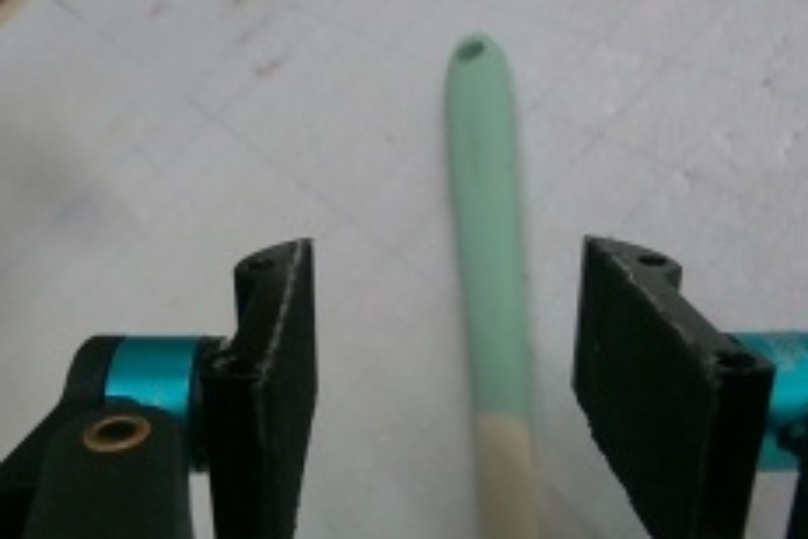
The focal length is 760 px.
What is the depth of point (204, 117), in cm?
24.5
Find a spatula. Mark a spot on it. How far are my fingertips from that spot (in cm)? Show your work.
Where the fingertips would meet: pixel (431, 315), depth: about 11.2 cm
Spatula: pixel (487, 288), depth: about 15.2 cm
Forward = object depth - fingertip depth = 15.2 - 11.2 = 4.0 cm
Right of the fingertips: about 1.4 cm
Down from the fingertips: about -0.3 cm
Distance = sqrt(forward^2 + right^2 + down^2) = sqrt(4.0^2 + 1.4^2 + (-0.3)^2) = 4.2 cm
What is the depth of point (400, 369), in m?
0.15
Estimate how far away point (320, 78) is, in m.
0.23
